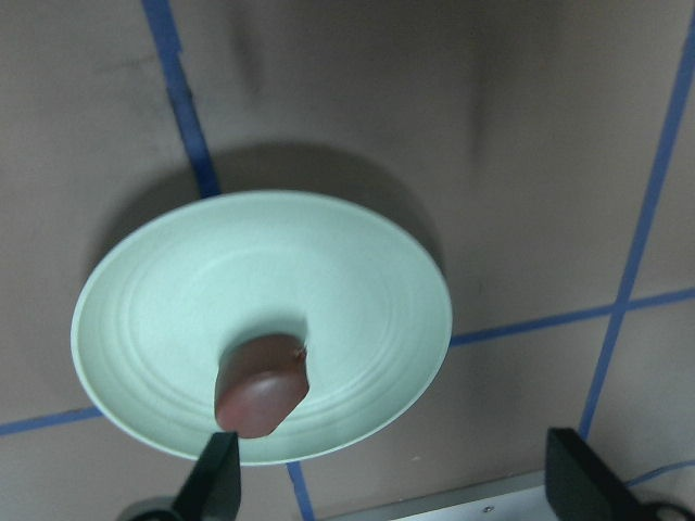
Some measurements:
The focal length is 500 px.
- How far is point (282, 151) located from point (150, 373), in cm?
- 15.4 cm
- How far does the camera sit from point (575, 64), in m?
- 0.234 m
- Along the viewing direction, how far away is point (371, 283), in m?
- 0.283 m
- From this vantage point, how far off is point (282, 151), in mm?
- 233 mm
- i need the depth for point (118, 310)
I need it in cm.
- 25.8 cm
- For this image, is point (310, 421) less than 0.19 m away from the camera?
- No
